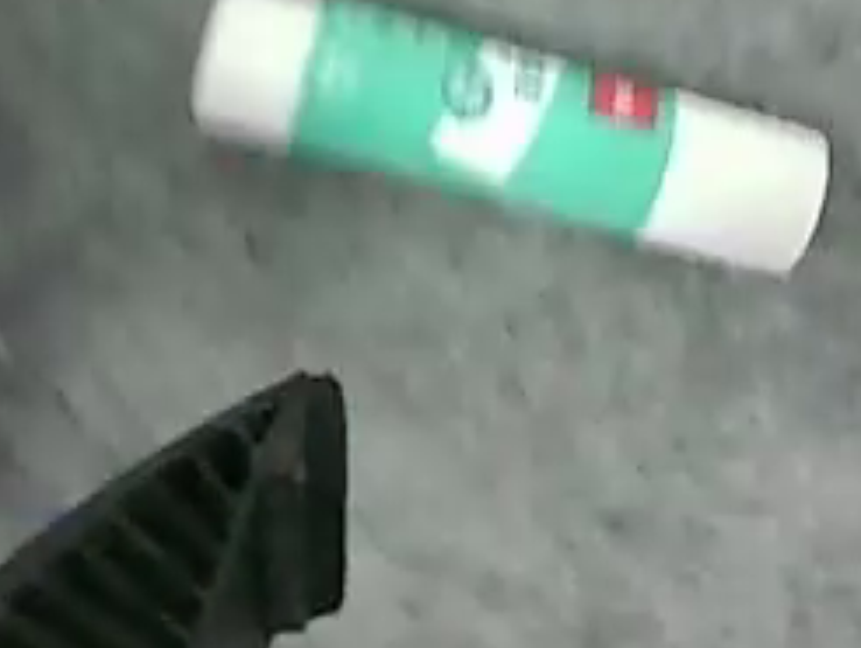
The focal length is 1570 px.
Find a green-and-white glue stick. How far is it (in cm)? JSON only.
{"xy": [512, 120], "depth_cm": 21.0}
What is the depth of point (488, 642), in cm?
22.3
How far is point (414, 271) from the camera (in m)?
0.223
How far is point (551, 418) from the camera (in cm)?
22.4
